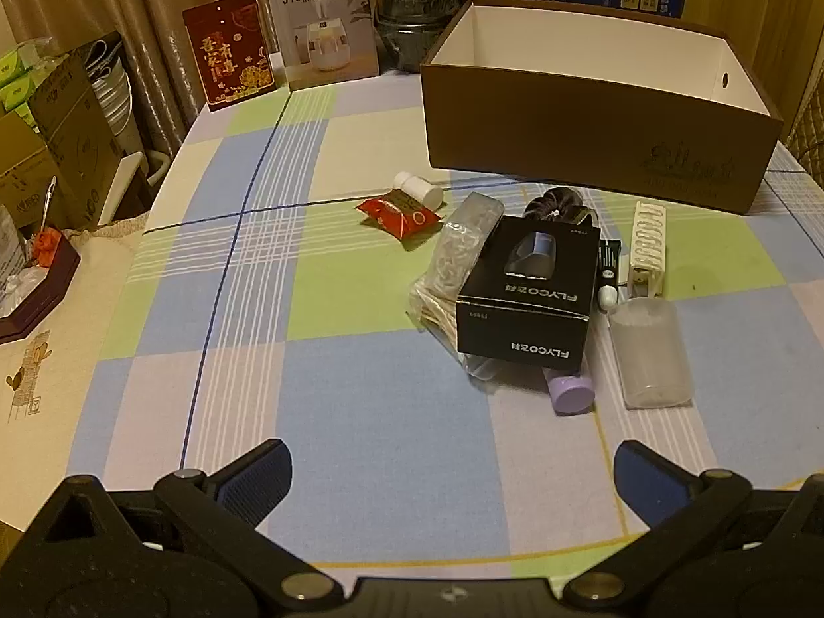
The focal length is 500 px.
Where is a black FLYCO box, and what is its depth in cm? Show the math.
Location: (523, 305)
Edge pixels: (467, 279), (592, 301)
Size in pixels = √((592 − 467)² + (301 − 279)²) = 127 px
Actual size ≈ 7.7 cm
Distance from the camera = focal length × actual size / size in pixels = 500 × 7.7 / 127 = 30.3 cm
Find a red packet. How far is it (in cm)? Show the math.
Location: (395, 212)
Edge pixels: (386, 230), (410, 196)
Size in pixels = √((410 − 386)² + (230 − 196)²) = 42 px
Actual size ≈ 3.7 cm
Distance from the camera = focal length × actual size / size in pixels = 500 × 3.7 / 42 = 44.0 cm
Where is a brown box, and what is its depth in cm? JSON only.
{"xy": [604, 97], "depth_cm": 38.3}
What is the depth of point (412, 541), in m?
0.272
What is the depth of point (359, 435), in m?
0.317
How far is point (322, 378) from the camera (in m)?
0.346
